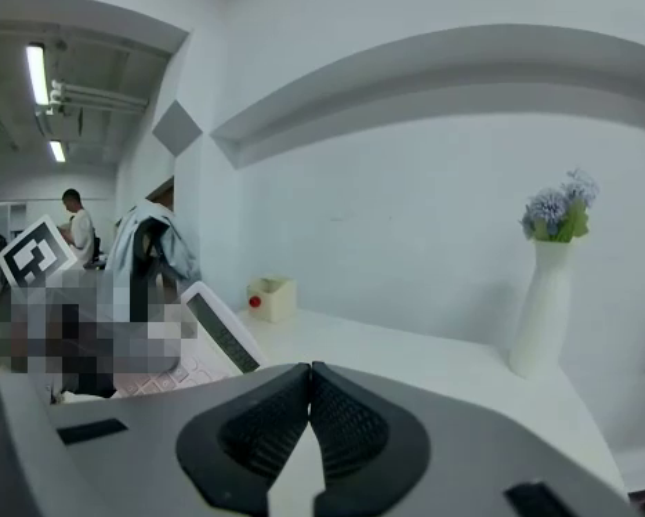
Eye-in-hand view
- depth reading for the point at x=283, y=358: 37.9 centimeters.
- the point at x=279, y=443 → the point at x=316, y=253 length: 66.2 centimeters.
- distance from the point at x=213, y=266 to the point at x=355, y=125: 83.9 centimeters.
- the point at x=213, y=266 range from camera: 91.4 centimeters.
- the point at x=207, y=108 depth (from camera): 78.5 centimeters.
- more remote of the point at x=316, y=253 and the point at x=279, y=443: The point at x=316, y=253.
